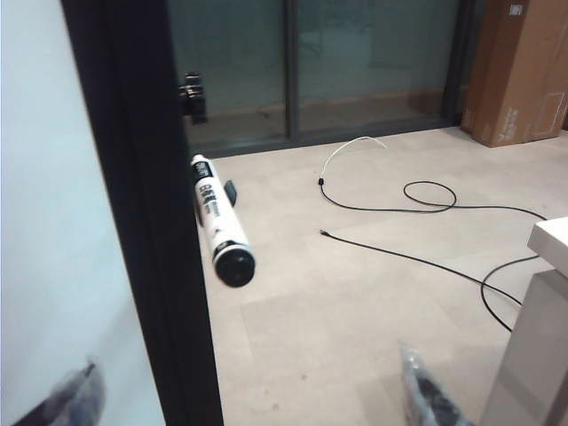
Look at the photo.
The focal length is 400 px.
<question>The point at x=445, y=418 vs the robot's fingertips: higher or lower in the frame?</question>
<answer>The point at x=445, y=418 is lower in the frame.</answer>
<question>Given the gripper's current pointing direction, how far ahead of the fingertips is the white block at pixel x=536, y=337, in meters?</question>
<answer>Still 0.189 m.</answer>
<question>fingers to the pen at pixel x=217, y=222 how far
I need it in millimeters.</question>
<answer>Roughly 79 mm.</answer>
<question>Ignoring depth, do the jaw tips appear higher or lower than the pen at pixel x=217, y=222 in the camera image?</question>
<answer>The jaw tips are lower in the camera image.</answer>
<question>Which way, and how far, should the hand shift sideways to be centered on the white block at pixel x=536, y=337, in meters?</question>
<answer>Should be 0.223 m right.</answer>
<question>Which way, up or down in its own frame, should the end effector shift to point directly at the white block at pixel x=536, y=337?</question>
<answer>Move the gripper down.</answer>
